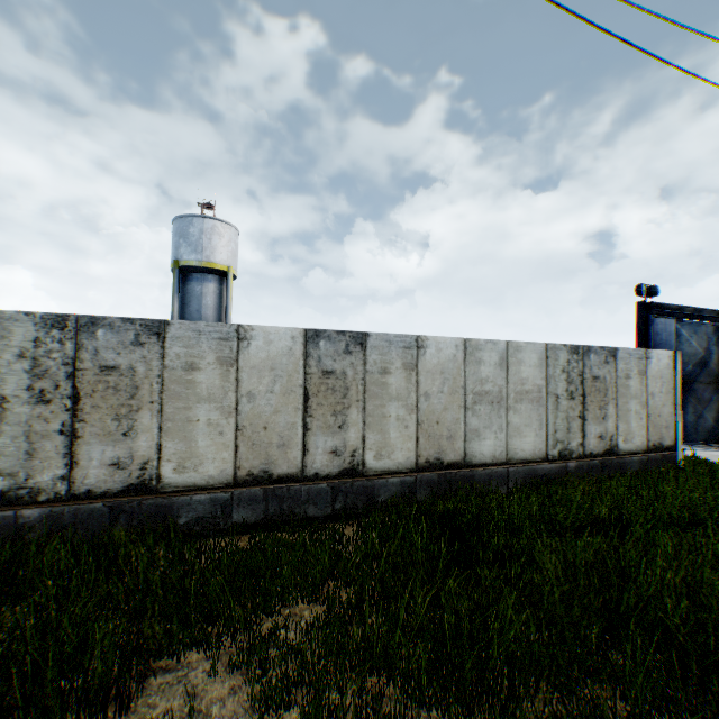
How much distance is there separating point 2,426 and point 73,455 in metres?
1.02

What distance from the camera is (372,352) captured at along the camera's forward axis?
7.45 m

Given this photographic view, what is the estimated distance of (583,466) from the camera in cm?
928

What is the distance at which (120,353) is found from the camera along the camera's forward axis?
19.5 feet

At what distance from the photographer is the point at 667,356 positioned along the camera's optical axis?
10.6m

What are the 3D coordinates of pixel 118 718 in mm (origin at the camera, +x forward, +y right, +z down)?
(3031, -2032, 3027)

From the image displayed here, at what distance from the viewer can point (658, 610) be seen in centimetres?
391

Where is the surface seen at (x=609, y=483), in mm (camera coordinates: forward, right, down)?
(7684, 5342, 2653)

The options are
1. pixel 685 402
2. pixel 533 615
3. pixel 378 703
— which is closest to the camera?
pixel 378 703

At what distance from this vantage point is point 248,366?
662cm

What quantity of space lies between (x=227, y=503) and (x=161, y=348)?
2.95 m

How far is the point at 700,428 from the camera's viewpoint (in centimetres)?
1636

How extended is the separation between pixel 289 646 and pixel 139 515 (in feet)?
11.9

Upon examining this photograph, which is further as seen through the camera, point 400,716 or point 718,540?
point 718,540

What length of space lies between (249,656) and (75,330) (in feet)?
17.5

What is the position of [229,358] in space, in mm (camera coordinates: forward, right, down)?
(6516, -2352, -10)

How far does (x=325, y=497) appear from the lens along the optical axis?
6988 mm

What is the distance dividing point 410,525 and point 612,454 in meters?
7.22

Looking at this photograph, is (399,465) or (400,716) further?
(399,465)

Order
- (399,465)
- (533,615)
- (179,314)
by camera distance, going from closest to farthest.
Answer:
(533,615)
(399,465)
(179,314)

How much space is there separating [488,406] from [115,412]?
24.4 ft

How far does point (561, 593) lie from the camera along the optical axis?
164 inches
